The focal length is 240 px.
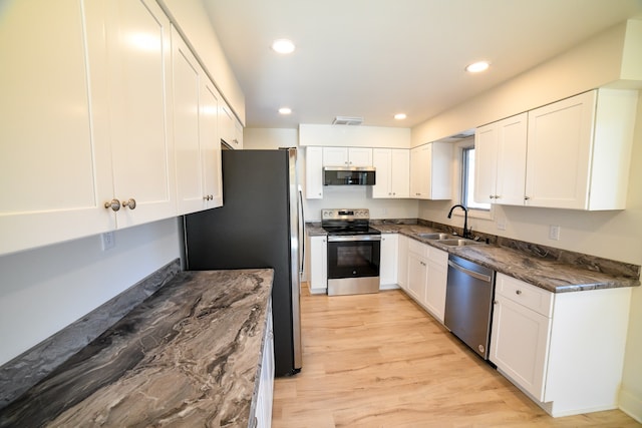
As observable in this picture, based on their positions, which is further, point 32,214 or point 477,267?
point 477,267

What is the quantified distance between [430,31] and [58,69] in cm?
183

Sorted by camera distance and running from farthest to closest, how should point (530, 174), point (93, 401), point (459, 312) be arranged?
point (459, 312), point (530, 174), point (93, 401)

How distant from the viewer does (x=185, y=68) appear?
1.10 metres

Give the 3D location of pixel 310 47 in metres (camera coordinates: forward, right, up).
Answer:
(1.70, -0.07, 1.18)

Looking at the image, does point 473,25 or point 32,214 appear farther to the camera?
point 473,25

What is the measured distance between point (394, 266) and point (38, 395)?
349 centimetres

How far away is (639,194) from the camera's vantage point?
1576 millimetres

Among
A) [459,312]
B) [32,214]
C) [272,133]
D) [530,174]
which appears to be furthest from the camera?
[272,133]

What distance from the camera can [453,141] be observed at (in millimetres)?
3352

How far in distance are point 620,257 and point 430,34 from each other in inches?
77.6

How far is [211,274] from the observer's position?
1732 mm

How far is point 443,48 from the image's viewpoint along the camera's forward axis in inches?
67.3

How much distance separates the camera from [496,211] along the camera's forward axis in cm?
259

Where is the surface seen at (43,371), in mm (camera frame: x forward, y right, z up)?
(782, -903, -513)

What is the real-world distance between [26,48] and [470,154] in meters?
3.83

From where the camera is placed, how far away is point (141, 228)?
132 centimetres

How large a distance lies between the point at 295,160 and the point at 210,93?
0.69 meters

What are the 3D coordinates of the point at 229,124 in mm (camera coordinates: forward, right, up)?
(1953, -747, 726)

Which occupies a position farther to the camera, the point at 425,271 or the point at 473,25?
the point at 425,271

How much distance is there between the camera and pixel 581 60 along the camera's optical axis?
5.30 ft

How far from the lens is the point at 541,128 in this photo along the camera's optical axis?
188cm

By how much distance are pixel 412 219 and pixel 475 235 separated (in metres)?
1.40
